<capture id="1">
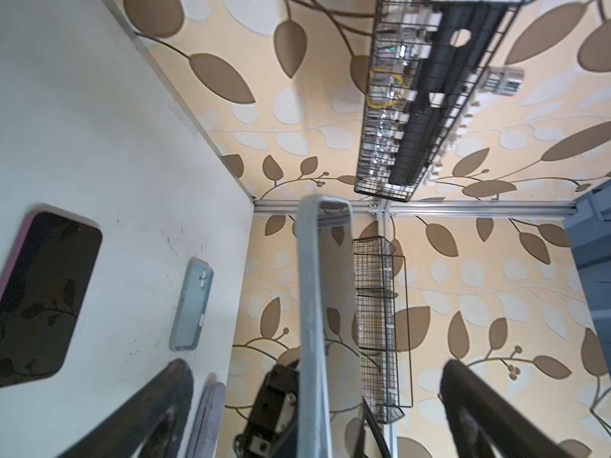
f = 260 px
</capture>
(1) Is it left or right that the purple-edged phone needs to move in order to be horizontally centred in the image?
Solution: right
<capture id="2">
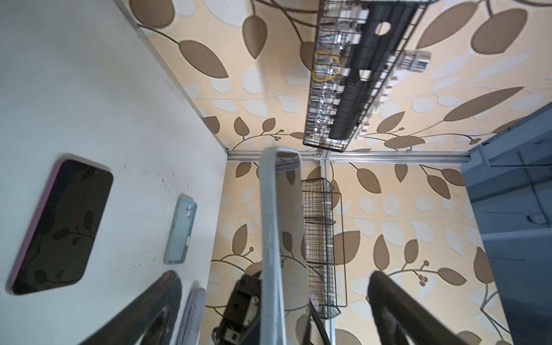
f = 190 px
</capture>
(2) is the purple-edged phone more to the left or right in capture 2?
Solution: left
